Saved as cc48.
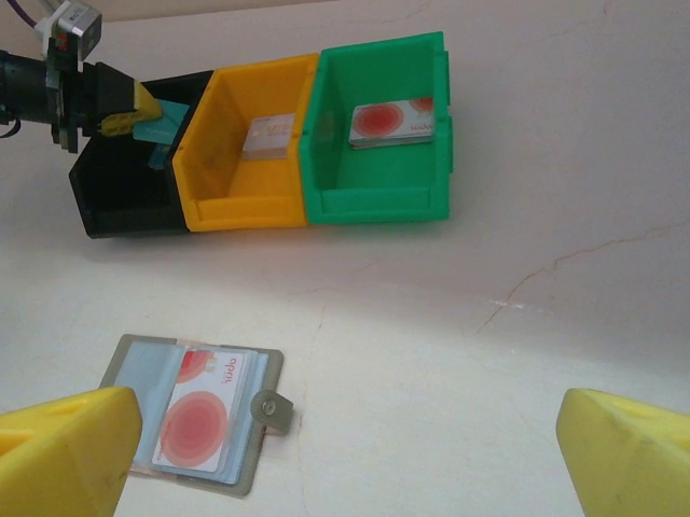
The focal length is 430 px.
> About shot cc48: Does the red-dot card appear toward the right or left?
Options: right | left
left
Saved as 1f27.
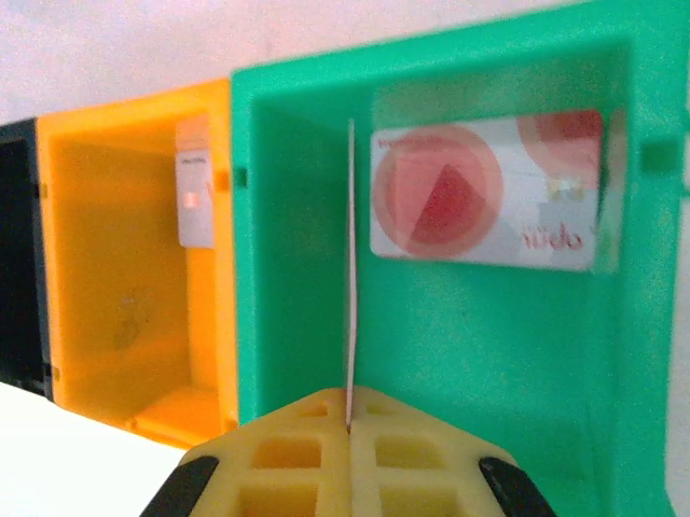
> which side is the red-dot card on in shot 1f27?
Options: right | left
right
